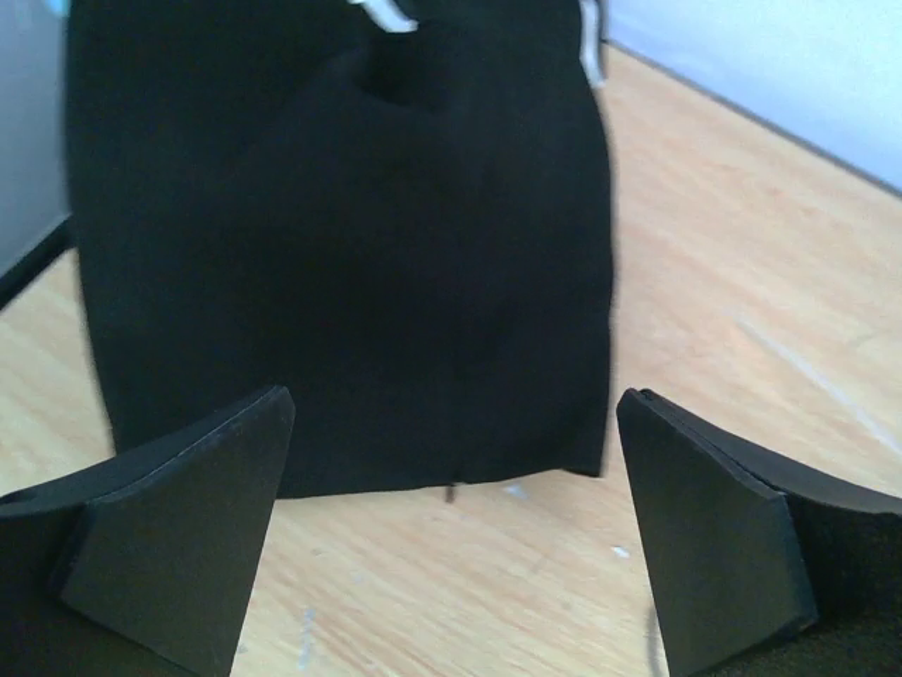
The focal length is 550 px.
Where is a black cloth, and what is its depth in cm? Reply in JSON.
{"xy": [348, 212], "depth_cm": 23.3}
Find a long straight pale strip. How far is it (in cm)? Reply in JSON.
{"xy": [758, 318], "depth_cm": 38.2}
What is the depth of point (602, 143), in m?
0.332
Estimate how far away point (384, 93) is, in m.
0.232
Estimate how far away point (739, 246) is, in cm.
40.6
